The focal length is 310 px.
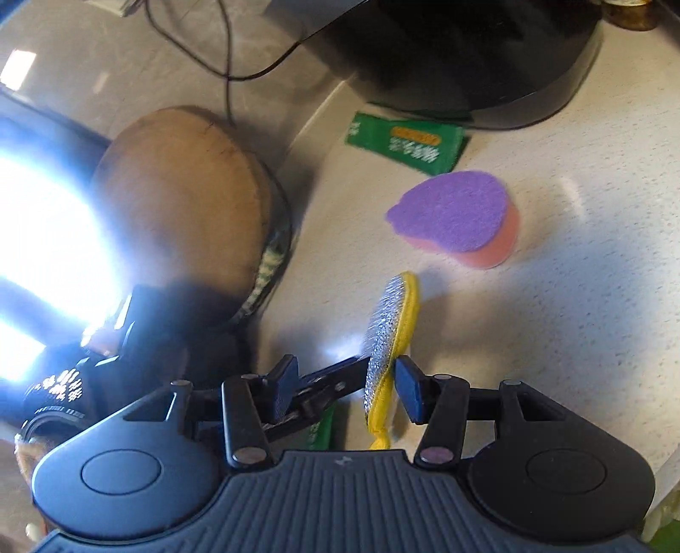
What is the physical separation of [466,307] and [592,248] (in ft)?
0.336

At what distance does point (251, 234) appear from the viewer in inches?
16.65

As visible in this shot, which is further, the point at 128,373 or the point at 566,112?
the point at 128,373

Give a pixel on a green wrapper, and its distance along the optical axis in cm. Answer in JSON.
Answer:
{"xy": [407, 143], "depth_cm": 32.2}

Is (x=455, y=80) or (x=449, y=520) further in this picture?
(x=455, y=80)

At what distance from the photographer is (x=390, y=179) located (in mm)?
350

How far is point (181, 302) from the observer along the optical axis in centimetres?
39.1

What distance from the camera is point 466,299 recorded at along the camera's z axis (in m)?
0.221

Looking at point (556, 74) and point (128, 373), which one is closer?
point (556, 74)

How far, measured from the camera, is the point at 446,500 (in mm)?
44

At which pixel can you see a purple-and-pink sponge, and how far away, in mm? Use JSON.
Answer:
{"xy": [459, 216], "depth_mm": 217}

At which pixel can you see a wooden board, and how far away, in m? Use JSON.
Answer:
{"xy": [182, 200], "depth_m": 0.391}

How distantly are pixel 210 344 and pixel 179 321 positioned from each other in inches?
1.94

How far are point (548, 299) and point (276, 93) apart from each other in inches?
19.50

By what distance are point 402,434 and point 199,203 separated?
0.373 m

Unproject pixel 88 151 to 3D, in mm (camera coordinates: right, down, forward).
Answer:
(-483, -260, 422)

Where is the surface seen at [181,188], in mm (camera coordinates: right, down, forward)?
(-218, -135, 382)

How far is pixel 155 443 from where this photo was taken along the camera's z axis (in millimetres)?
52

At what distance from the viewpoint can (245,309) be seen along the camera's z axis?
470mm

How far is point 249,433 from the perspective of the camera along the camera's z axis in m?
0.063
